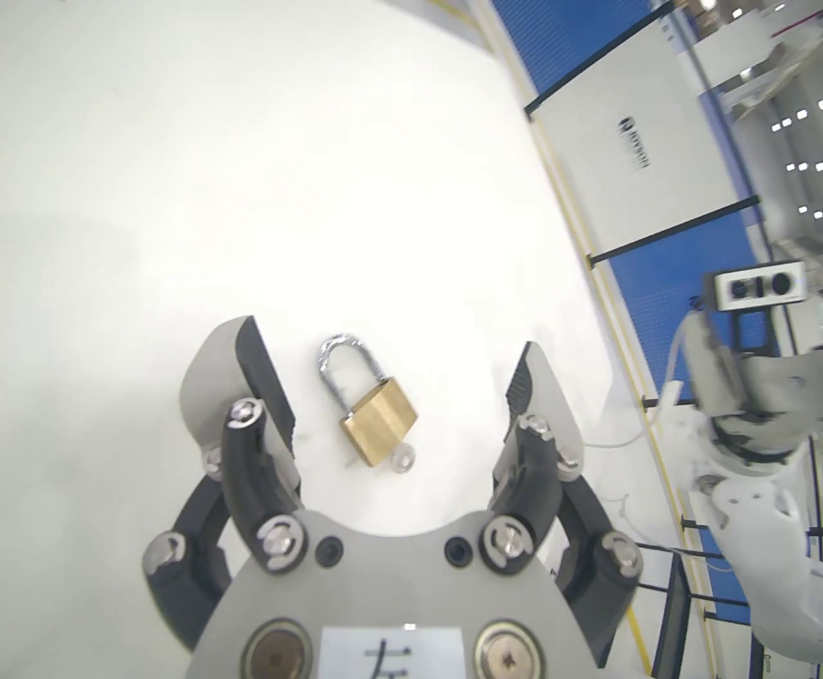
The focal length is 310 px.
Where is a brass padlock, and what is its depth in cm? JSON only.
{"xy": [375, 425], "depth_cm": 18.2}
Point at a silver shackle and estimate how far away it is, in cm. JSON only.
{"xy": [341, 340], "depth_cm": 18.8}
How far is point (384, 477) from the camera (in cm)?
19.3
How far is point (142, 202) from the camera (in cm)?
13.4
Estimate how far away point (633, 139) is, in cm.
216.0
